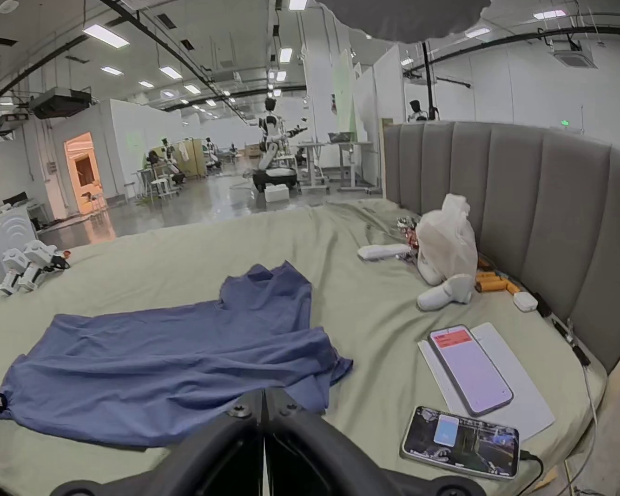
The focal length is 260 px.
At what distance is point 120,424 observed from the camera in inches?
9.04

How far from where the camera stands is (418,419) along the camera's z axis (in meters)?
0.25

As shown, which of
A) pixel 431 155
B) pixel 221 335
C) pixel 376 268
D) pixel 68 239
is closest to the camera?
pixel 221 335

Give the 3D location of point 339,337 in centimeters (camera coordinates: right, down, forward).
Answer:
(5.0, 14.0, 40.5)

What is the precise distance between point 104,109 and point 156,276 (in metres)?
7.58

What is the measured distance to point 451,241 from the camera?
0.50 m

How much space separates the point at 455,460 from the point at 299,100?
306.78 inches

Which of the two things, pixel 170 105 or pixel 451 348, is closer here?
pixel 451 348

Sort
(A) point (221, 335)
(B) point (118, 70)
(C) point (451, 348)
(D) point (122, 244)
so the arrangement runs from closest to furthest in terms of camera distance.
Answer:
(C) point (451, 348) → (A) point (221, 335) → (D) point (122, 244) → (B) point (118, 70)

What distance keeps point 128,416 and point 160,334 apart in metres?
0.18

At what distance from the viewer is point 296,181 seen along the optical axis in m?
4.11

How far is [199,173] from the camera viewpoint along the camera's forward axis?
6661 millimetres

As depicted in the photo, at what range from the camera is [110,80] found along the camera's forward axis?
16.538 ft

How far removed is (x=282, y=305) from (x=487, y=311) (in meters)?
0.40

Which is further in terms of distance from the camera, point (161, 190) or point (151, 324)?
point (161, 190)

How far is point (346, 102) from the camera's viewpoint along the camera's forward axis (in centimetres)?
373.1

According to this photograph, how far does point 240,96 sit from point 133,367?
7788 mm

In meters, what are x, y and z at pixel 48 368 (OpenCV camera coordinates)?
(-0.485, 0.216, 0.286)

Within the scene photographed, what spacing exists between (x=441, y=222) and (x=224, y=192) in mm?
4732

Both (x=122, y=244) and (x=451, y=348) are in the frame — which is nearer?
(x=451, y=348)

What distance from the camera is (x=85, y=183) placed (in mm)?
5514

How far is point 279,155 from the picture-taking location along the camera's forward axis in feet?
15.18

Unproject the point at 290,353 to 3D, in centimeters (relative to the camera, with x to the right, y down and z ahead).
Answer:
(-2.4, 14.8, 34.9)
